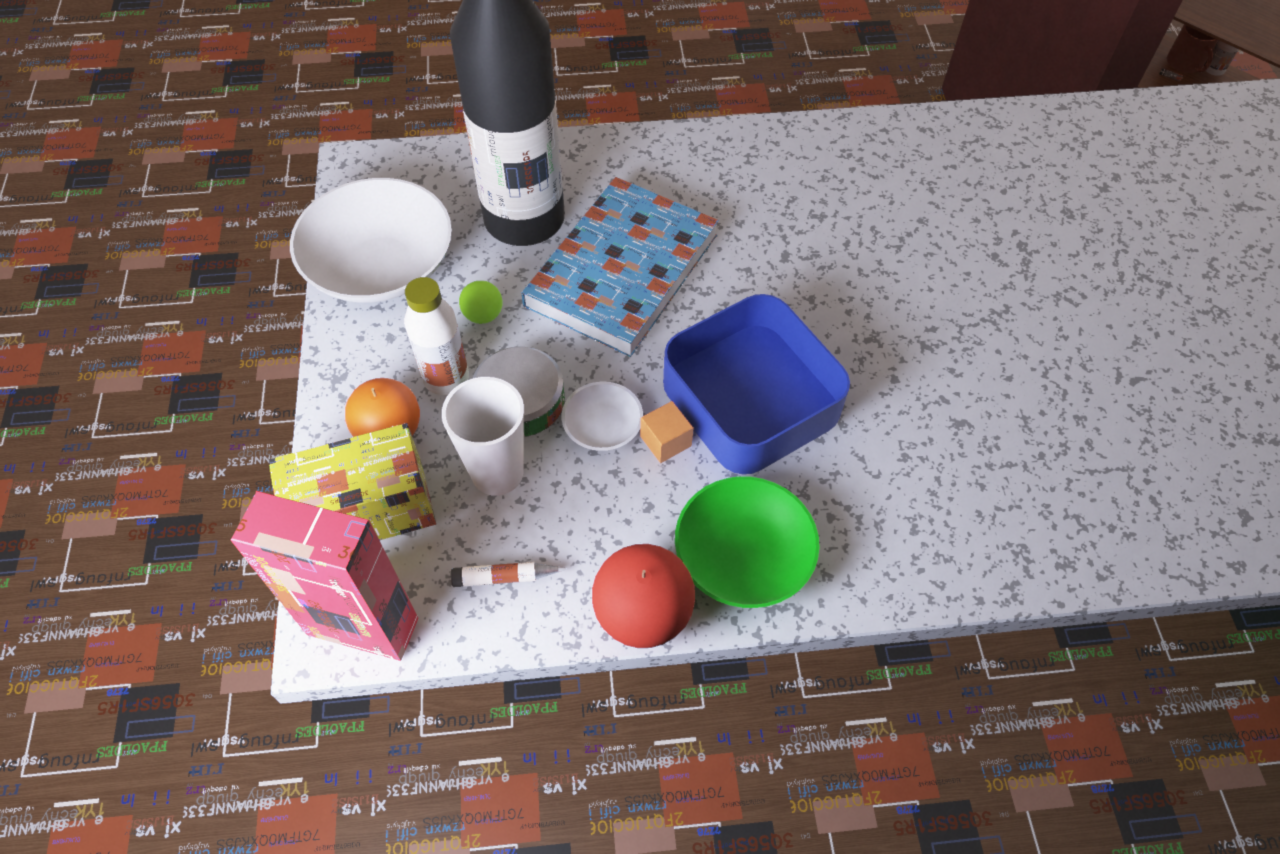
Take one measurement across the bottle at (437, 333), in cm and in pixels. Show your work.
Physical span ≈ 4.3 cm
Edges: (411, 342), (458, 328)
Apparent span = √((458 - 411)² + (342 - 328)²) = 49 px
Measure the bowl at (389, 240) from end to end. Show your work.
Physical span ≈ 15.9 cm
Edges: (290, 240), (449, 240)
Apparent span = 449 - 290 = 159 px
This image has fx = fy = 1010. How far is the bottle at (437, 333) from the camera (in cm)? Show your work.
Distance = focal length · physical span / apparent span = 1010 · 4.3 / 49 = 88.6 cm
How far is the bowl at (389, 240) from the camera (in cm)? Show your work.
Distance = focal length · physical span / apparent span = 1010 · 15.9 / 159 = 101.0 cm
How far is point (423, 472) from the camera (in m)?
0.919
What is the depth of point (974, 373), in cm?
98.9
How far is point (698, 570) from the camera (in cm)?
86.6
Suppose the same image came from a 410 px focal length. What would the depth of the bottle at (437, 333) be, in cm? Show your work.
Distance = focal length · physical span / apparent span = 410 · 4.3 / 49 = 36.0 cm
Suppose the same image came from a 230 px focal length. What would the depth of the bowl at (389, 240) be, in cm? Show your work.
Distance = focal length · physical span / apparent span = 230 · 15.9 / 159 = 23.0 cm
